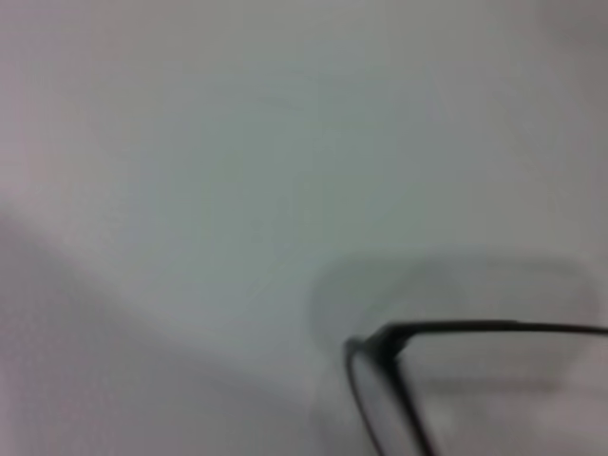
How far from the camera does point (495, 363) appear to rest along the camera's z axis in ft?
0.646

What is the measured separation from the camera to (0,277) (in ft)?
0.518

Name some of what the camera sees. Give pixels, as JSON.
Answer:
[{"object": "black glasses", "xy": [383, 346]}]
